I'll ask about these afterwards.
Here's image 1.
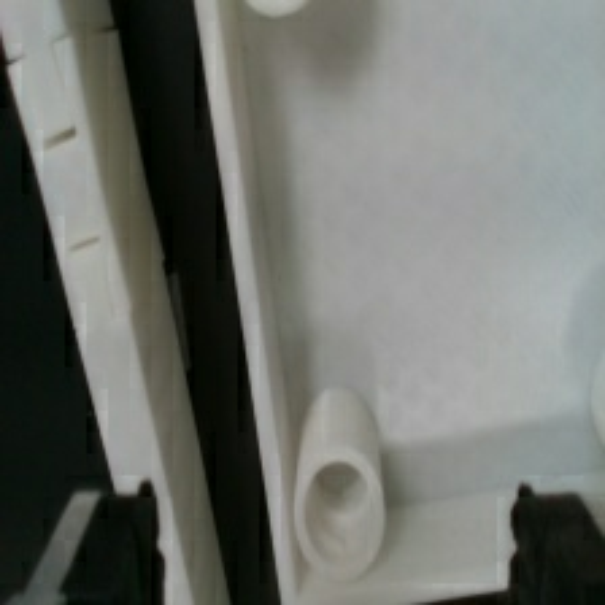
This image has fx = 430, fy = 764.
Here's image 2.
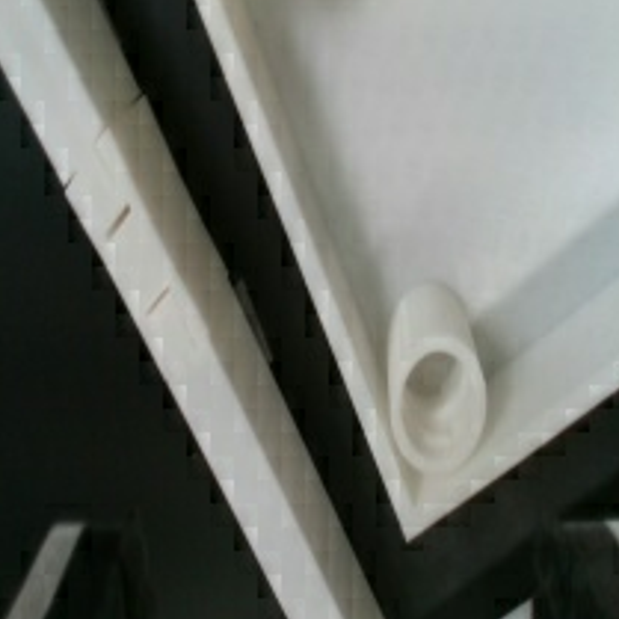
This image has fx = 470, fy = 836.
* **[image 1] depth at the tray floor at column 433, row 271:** 0.159 m
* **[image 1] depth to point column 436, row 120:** 0.148 m
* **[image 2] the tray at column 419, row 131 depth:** 0.167 m
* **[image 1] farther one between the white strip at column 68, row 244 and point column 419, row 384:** point column 419, row 384
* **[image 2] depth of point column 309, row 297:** 0.188 m
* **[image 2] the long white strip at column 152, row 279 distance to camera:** 0.165 m
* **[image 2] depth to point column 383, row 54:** 0.161 m
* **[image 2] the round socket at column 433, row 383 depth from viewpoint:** 0.190 m
